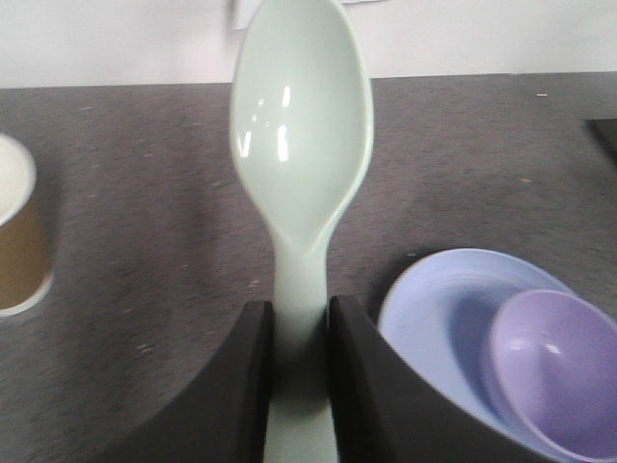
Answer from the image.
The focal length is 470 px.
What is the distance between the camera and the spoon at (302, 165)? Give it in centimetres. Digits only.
13.0
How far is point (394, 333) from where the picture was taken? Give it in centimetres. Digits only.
41.6
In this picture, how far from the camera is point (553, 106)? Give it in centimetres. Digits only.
67.0
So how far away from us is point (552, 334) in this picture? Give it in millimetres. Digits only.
443
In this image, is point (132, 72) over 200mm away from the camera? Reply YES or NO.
YES.
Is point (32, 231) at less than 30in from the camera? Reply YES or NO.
YES.
